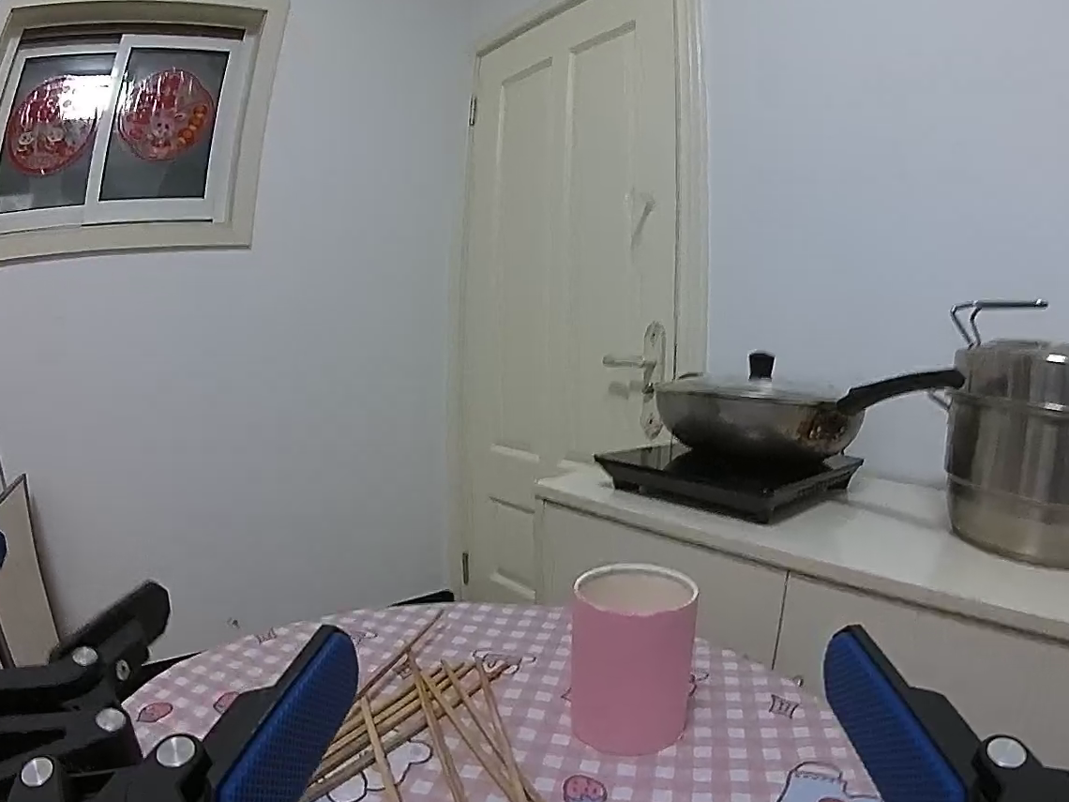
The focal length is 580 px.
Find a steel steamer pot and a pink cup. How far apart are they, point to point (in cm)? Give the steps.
Steel steamer pot: pixel (1047, 440), depth ~ 45.9 cm
Pink cup: pixel (615, 681), depth ~ 33.7 cm
Gap across the image ~ 48.2 cm
Depth gap = 45.9 - 33.7 = 12.2 cm
Distance = sqrt(gap across the image**2 + depth gap**2) = sqrt(48.2**2 + 12.2**2) = 49.7 cm
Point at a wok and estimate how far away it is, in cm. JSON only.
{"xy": [756, 418], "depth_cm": 70.5}
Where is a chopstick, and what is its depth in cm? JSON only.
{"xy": [391, 791], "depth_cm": 28.9}
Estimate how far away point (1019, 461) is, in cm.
49.0
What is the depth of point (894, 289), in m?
0.870
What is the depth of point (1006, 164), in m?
0.675
